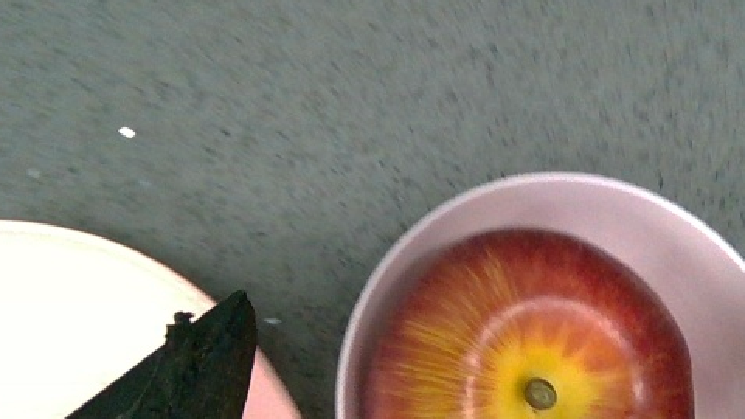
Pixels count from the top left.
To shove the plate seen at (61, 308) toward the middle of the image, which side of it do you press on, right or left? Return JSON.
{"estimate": "left"}
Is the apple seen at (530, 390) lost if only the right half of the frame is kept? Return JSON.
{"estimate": "no"}
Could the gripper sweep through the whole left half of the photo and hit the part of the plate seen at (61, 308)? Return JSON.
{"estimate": "yes"}
